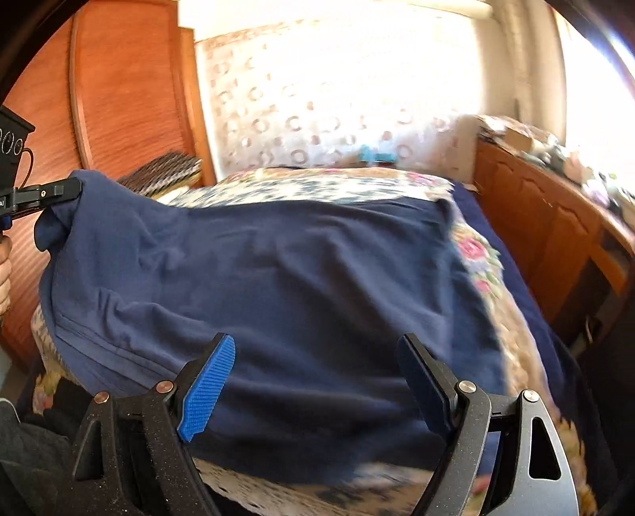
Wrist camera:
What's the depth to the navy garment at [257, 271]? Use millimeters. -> I'd say 203 mm.
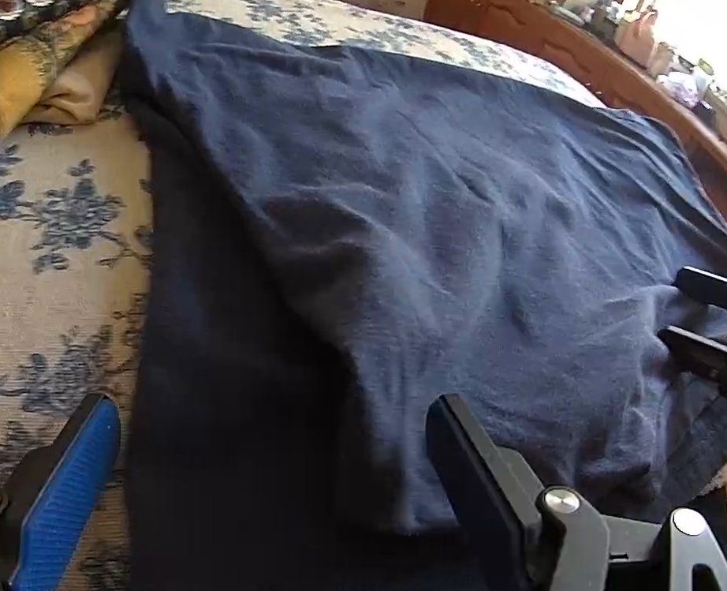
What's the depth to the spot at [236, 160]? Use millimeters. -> I'd say 172 mm.
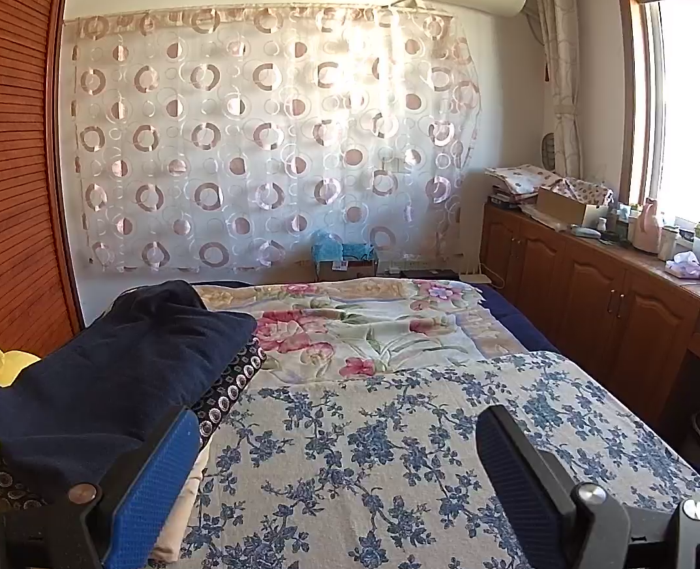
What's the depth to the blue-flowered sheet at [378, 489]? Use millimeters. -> I'd say 349 mm.
